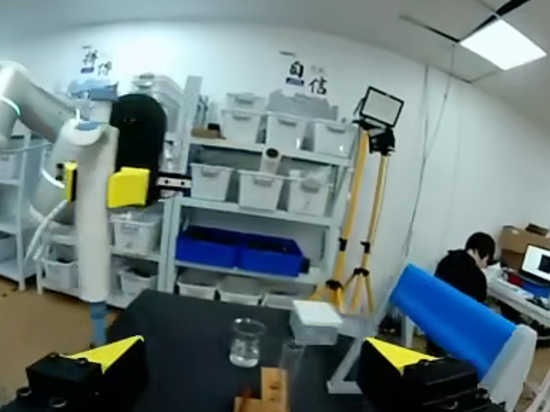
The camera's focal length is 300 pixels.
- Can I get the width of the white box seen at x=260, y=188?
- It's about 9.9 in across.
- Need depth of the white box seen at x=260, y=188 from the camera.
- Around 73.8 in.
